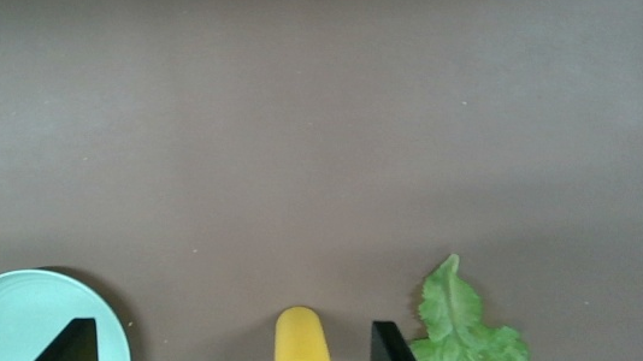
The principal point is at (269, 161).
Give the vector from the gripper fingertips to the leaf in cm, in the camera frame with x right, y up, z backward. 22.2, -13.6, -30.9
